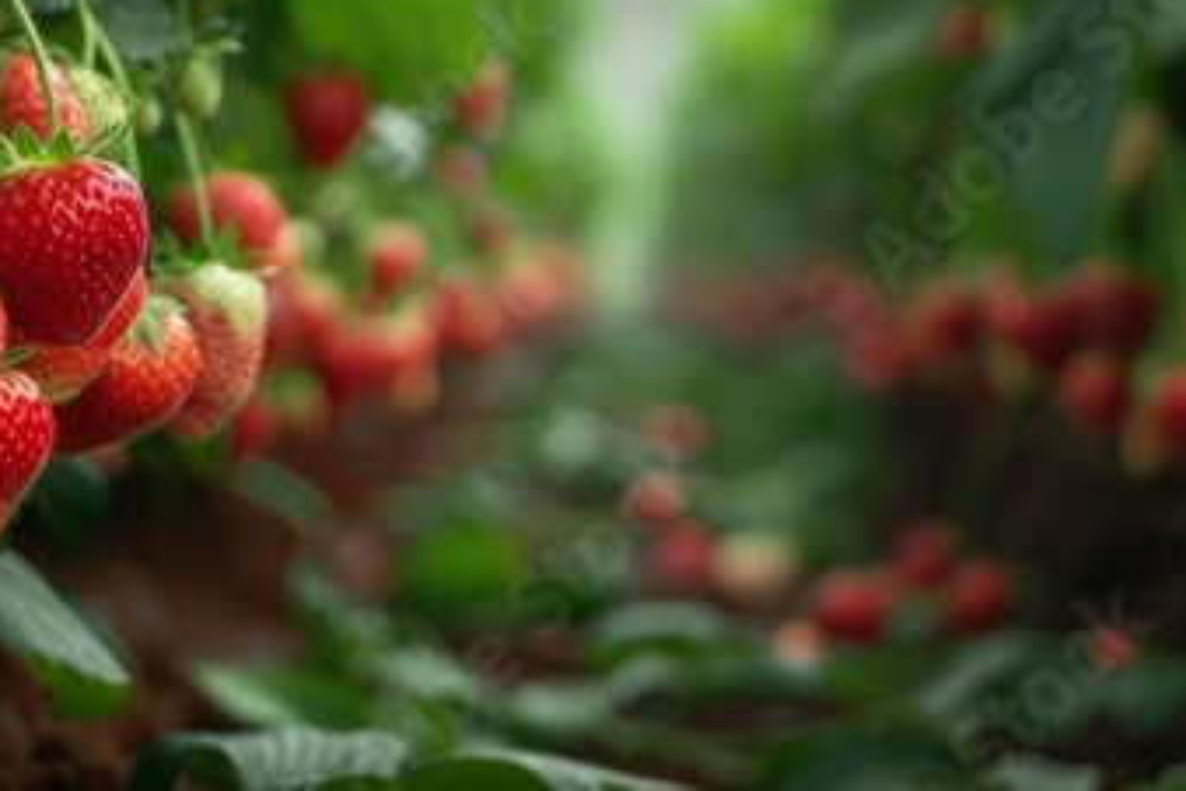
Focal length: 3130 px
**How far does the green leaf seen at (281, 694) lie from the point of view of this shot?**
80.6 cm

